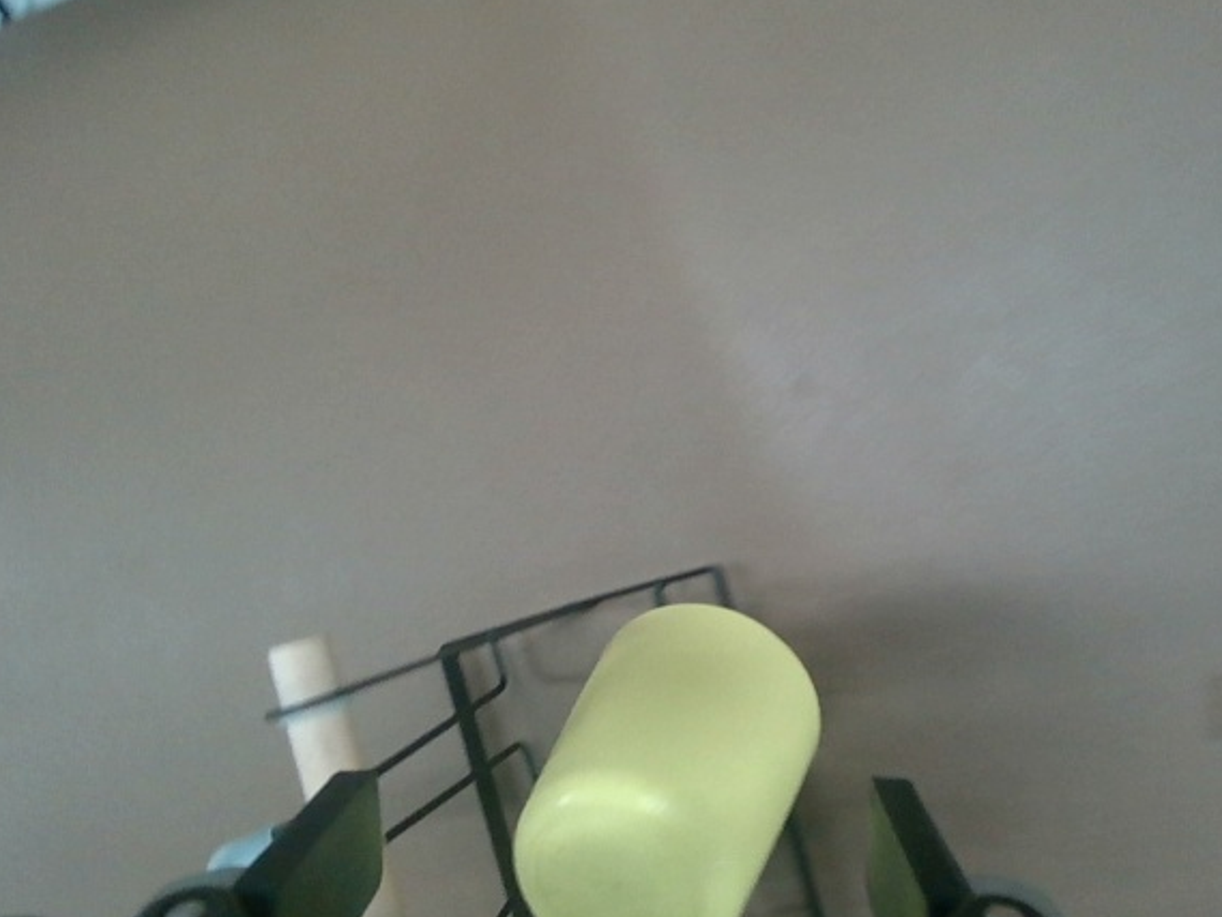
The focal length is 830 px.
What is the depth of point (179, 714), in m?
0.41
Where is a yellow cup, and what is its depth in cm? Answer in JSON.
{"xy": [664, 795], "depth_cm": 15.9}
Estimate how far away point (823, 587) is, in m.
0.33
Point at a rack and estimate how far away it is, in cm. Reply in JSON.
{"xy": [469, 703], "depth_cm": 36.6}
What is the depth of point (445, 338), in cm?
37.6
